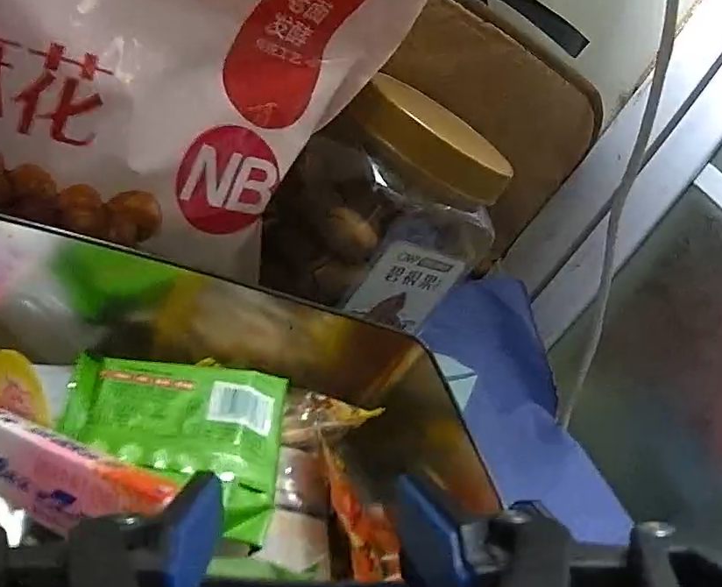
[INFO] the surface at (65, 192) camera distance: 20.8 cm.
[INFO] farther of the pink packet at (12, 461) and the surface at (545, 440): The surface at (545, 440).
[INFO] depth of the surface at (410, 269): 31.1 cm.
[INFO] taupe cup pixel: Taupe cup not visible.
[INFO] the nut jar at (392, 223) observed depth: 29.3 cm.
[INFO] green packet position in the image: (180, 425)
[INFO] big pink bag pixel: (92, 55)
